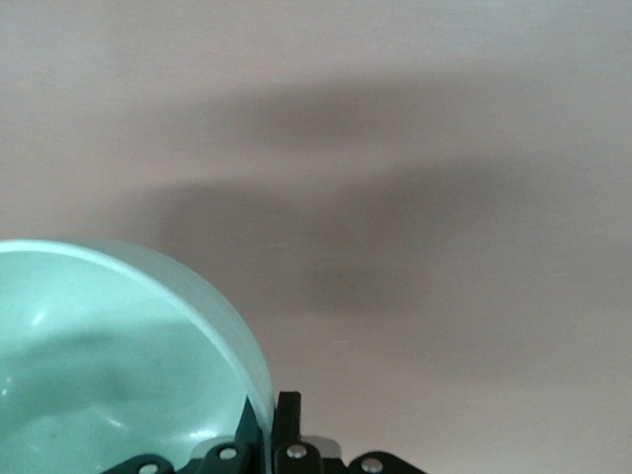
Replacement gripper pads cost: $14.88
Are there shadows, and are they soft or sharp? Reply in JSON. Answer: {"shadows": true, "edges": "soft"}
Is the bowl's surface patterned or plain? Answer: The bowl looks plain, with a smooth, shiny surface.
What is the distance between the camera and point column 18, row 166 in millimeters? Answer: Roughly 290 millimeters.
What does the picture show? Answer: A black gripper is at the rim of a mint-green bowl over a plain greyish surface with soft shadows.
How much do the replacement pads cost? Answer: $14.88
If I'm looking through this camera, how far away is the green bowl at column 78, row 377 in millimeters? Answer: Roughly 176 millimeters.
